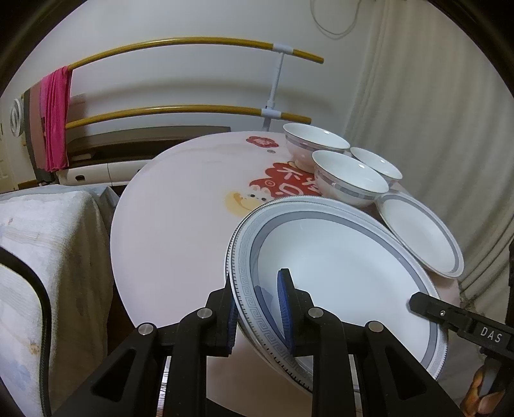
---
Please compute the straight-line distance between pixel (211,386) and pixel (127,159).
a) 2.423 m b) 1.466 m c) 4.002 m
b) 1.466 m
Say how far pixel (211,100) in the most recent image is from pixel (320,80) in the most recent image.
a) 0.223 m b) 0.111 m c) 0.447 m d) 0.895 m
d) 0.895 m
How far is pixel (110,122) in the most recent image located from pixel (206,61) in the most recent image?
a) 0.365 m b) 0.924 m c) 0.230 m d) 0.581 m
b) 0.924 m
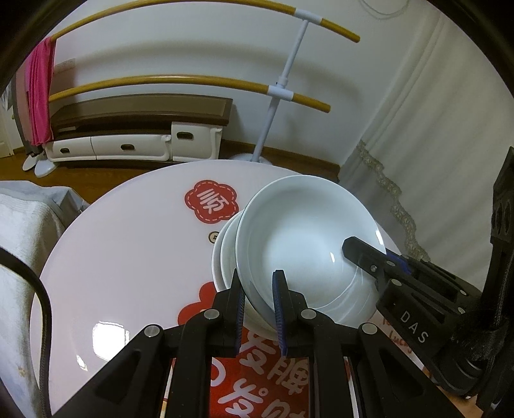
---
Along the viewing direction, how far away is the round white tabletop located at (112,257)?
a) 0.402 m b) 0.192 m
b) 0.192 m
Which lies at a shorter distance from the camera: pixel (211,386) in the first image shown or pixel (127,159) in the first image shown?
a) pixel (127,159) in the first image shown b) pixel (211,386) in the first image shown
b) pixel (211,386) in the first image shown
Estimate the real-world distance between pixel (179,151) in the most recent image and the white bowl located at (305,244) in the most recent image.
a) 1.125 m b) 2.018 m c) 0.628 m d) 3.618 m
a) 1.125 m
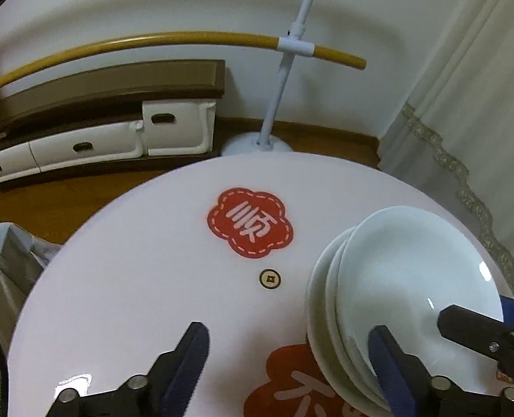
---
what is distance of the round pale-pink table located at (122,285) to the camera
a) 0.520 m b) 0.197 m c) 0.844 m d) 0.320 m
b) 0.197 m
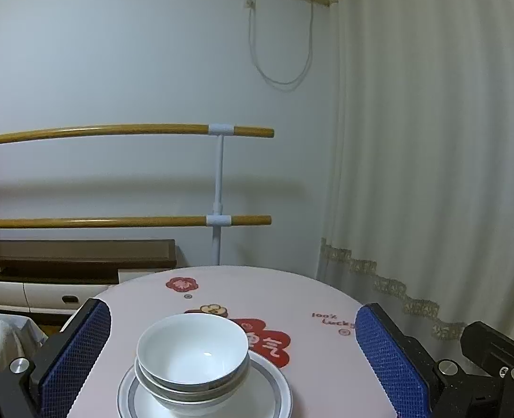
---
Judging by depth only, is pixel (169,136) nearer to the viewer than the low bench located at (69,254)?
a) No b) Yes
a) No
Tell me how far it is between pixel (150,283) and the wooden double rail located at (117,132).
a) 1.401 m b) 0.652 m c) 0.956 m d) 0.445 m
c) 0.956 m
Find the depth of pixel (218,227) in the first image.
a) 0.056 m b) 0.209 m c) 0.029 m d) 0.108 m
b) 0.209 m
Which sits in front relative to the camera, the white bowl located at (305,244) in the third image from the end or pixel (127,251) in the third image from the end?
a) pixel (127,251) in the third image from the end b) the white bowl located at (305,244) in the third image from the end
b) the white bowl located at (305,244) in the third image from the end
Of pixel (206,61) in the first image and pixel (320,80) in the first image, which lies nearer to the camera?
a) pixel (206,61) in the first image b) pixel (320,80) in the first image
a) pixel (206,61) in the first image
